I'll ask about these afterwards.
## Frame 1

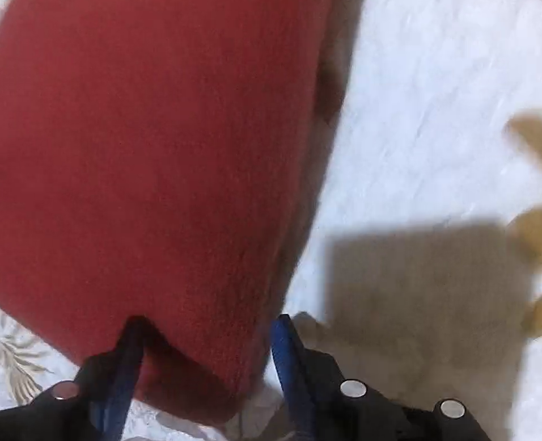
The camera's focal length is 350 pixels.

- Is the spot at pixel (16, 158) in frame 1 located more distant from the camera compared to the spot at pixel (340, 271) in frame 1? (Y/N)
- Y.
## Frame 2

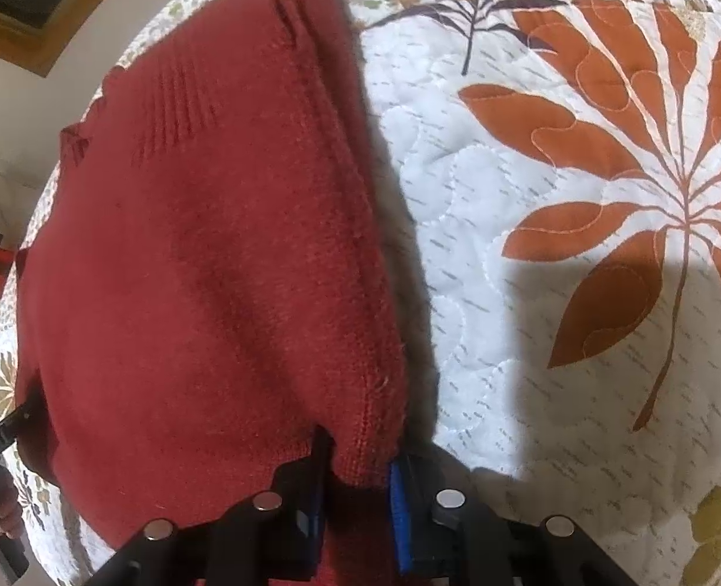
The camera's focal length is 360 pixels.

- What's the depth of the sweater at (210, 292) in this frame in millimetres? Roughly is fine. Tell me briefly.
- It's roughly 121 mm from the lens.
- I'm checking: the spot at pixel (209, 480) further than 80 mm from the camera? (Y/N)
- Y.
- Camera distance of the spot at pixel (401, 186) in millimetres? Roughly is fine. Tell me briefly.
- 108 mm, roughly.
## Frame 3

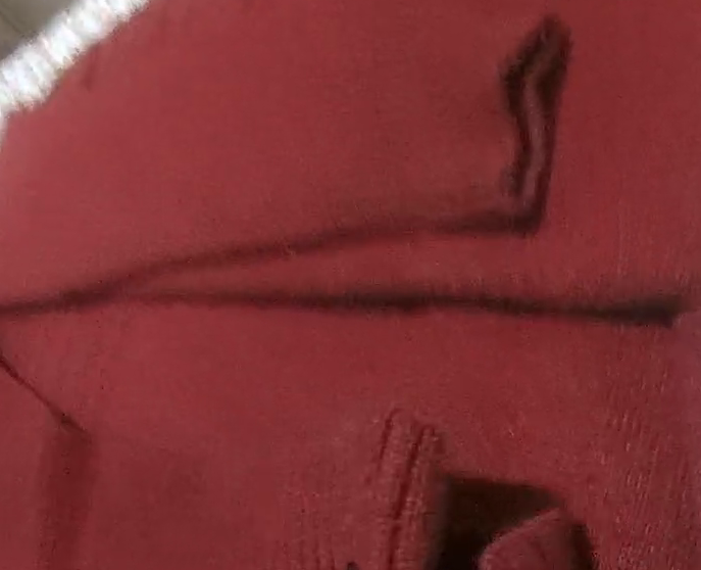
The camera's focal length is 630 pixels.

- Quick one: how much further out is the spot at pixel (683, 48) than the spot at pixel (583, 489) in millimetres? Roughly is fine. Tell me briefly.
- By about 31 mm.
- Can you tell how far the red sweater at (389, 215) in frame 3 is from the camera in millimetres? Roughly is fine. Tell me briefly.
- 198 mm from the camera.
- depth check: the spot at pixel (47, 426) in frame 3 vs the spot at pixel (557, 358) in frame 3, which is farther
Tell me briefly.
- The spot at pixel (47, 426) in frame 3 is more distant.
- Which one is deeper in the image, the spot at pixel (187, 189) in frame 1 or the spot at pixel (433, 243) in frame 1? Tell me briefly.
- Farther: the spot at pixel (187, 189) in frame 1
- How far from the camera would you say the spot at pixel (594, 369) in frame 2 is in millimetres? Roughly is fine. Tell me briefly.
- Close to 78 mm.
